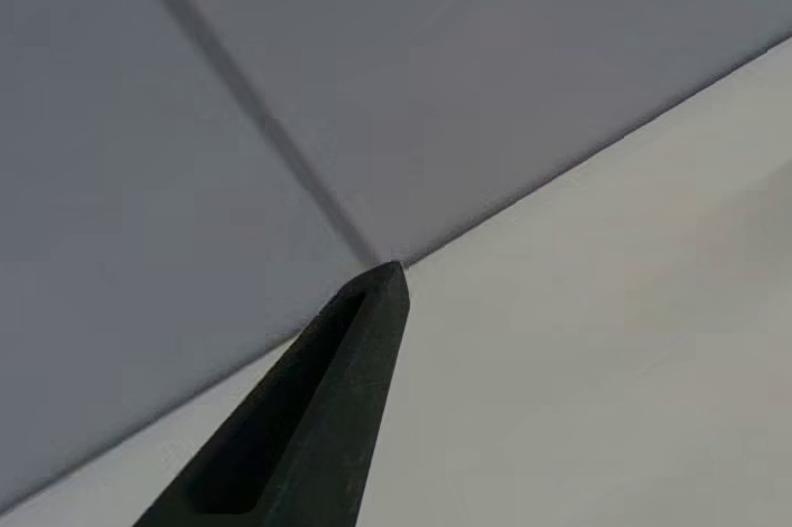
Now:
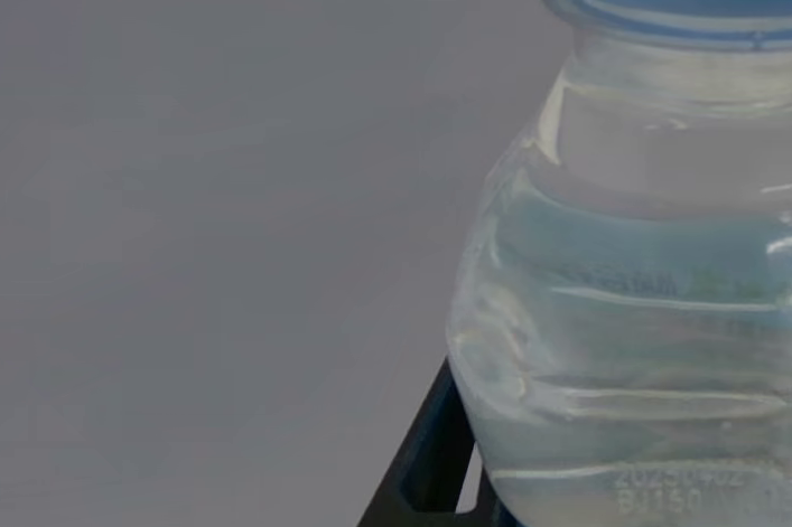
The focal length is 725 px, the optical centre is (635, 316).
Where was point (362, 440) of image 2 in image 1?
[532, 62]
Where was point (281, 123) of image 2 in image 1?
out of view
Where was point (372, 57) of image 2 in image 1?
out of view
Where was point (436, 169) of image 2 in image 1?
out of view
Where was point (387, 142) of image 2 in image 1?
out of view
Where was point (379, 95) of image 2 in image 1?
out of view
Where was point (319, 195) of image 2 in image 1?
out of view
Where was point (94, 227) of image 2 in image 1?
out of view
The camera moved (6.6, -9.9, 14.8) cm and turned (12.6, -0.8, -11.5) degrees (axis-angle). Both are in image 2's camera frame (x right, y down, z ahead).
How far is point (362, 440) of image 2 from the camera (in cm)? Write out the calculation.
Match in image 1: (532, 62)
Lens distortion: small
With the camera's turn undone = (532, 62) rotated by (-12.6, 0.8, 11.5) degrees = (582, 217)
Parallax in y = 217 - 440 = -223 px
Pixels from centre = 217 - 316 = -99 px
Depth = (focal length * move down - pixels from centre * move ahead) / parallax = (725 * (-9.9) - (-99) * 14.8) / (-223) = (-7177.5 - (-1465.2)) / (-223) = -5712.3 / (-223) = 25.6 cm
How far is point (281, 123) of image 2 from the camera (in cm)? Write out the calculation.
Match in image 1: out of view, so can't triangulate
Estimated depth ~ 18.0 cm
